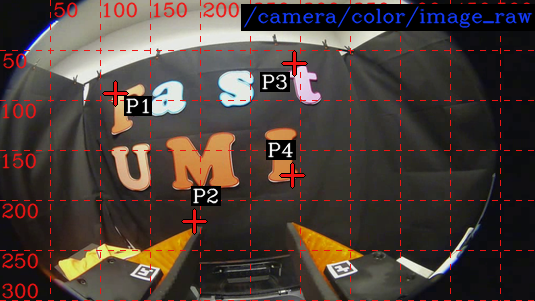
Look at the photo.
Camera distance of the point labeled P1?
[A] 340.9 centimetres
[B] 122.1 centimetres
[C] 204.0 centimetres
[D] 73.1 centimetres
[D]
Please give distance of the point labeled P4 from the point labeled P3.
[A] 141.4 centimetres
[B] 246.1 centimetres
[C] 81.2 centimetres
[C]
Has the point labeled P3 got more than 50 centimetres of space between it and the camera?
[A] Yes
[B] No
[A]
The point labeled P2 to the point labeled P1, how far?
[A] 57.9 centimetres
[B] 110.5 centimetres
[B]
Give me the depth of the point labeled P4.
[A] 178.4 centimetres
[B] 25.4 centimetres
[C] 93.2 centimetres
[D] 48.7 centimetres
[C]
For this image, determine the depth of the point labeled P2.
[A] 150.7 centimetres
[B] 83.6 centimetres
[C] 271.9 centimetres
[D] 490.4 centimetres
[B]
